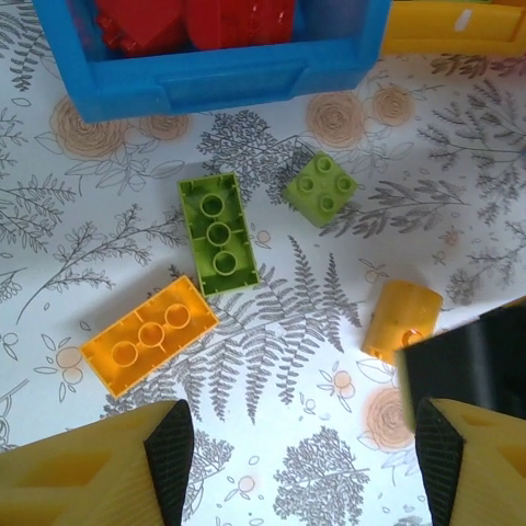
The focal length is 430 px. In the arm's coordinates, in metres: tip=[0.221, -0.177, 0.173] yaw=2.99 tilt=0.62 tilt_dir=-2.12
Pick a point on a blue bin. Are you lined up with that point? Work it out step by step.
Blue bin: at (332, 49)
Spot straight below the gripper: (230, 353)
Gap right in the image ~ 0.045 m
Gap up in the image ~ 0.156 m
Image right, in the arm's axes = (cos(yaw), sin(yaw)) = (cos(2.99), sin(2.99)) = (-0.989, 0.151)
Image up, in the arm's axes = (-sin(yaw), cos(yaw)) = (-0.151, -0.989)
Move = gap right * image right + gap up * image up = 0.045 * (-0.989, 0.151) + 0.156 * (-0.151, -0.989) = (-0.068, -0.147) m
Target = tip + move = (0.221, -0.177) + (-0.068, -0.147) = (0.153, -0.324) m
Length of the move = sqrt((-0.068)**2 + (-0.147)**2) = 0.162 m
Lined up (within 0.02 m)? 0.162 >= 0.02, so no
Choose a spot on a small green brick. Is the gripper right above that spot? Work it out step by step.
Small green brick: at (322, 186)
Spot straight below the gripper: (230, 353)
Gap right in the image ~ 0.051 m
Gap up in the image ~ 0.096 m
Image right, in the arm's axes = (cos(yaw), sin(yaw)) = (cos(2.99), sin(2.99)) = (-0.989, 0.151)
Image up, in the arm's axes = (-sin(yaw), cos(yaw)) = (-0.151, -0.989)
Move = gap right * image right + gap up * image up = 0.051 * (-0.989, 0.151) + 0.096 * (-0.151, -0.989) = (-0.065, -0.087) m
Target = tip + move = (0.221, -0.177) + (-0.065, -0.087) = (0.156, -0.264) m
Length of the move = sqrt((-0.065)**2 + (-0.087)**2) = 0.109 m
Lined up (within 0.02 m)? 0.109 >= 0.02, so no
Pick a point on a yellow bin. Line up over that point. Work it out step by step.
Yellow bin: at (503, 27)
Spot straight below the gripper: (230, 353)
Gap right in the image ~ 0.166 m
Gap up in the image ~ 0.198 m
Image right, in the arm's axes = (cos(yaw), sin(yaw)) = (cos(2.99), sin(2.99)) = (-0.989, 0.151)
Image up, in the arm's axes = (-sin(yaw), cos(yaw)) = (-0.151, -0.989)
Move = gap right * image right + gap up * image up = 0.166 * (-0.989, 0.151) + 0.198 * (-0.151, -0.989) = (-0.194, -0.171) m
Target = tip + move = (0.221, -0.177) + (-0.194, -0.171) = (0.027, -0.348) m
Length of the move = sqrt((-0.194)**2 + (-0.171)**2) = 0.259 m
Lined up to begin with (within 0.02 m)? 0.259 >= 0.02, so no
